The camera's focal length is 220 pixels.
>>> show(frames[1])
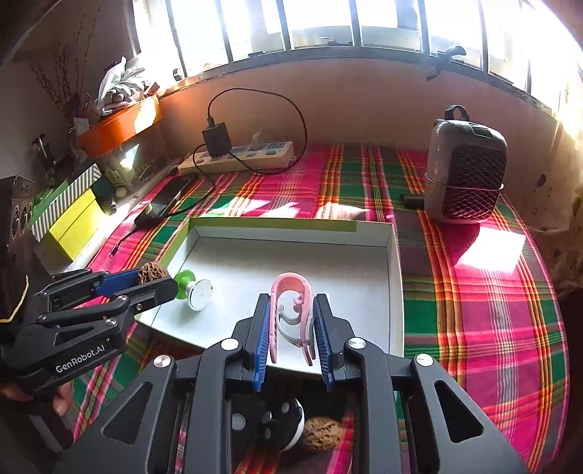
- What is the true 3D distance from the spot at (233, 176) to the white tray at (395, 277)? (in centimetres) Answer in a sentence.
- The distance from the spot at (233, 176) to the white tray at (395, 277) is 34.4 centimetres.
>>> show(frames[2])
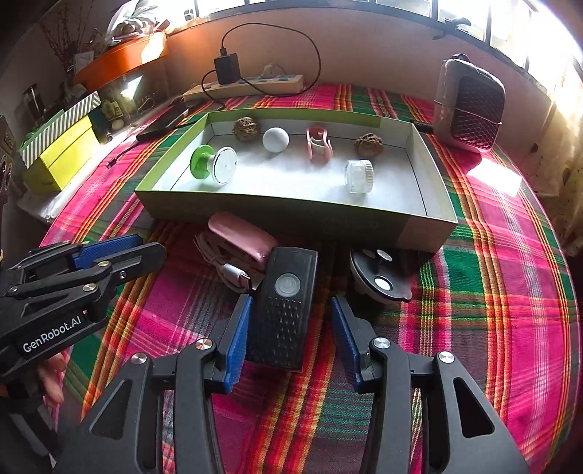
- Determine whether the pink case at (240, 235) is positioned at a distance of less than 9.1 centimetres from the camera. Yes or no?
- No
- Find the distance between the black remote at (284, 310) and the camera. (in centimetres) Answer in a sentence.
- In this image, the depth of the black remote at (284, 310) is roughly 10.5 centimetres.
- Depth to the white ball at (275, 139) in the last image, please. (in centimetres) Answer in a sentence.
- The distance between the camera and the white ball at (275, 139) in the last image comes out to 20.5 centimetres.
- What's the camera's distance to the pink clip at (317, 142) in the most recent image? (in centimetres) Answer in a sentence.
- The depth of the pink clip at (317, 142) in the most recent image is 20.6 centimetres.
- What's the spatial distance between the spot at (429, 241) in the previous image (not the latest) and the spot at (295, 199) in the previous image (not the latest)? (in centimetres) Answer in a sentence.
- Between the spot at (429, 241) in the previous image (not the latest) and the spot at (295, 199) in the previous image (not the latest), the distance is 19.2 centimetres.
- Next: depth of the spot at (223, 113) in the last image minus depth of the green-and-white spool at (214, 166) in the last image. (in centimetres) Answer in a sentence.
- The depth gap between the green-and-white spool at (214, 166) in the last image and the farther spot at (223, 113) in the last image is 5.9 centimetres.
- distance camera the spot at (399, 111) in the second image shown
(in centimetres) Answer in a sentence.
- The distance between the camera and the spot at (399, 111) in the second image shown comes out to 31.0 centimetres.
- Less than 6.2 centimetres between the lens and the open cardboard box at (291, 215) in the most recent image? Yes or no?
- No
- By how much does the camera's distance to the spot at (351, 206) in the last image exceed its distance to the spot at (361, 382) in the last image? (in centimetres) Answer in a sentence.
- The depth offset of the spot at (351, 206) in the last image relative to the spot at (361, 382) in the last image is 6.0 centimetres.
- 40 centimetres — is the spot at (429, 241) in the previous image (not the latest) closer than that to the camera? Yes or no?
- Yes
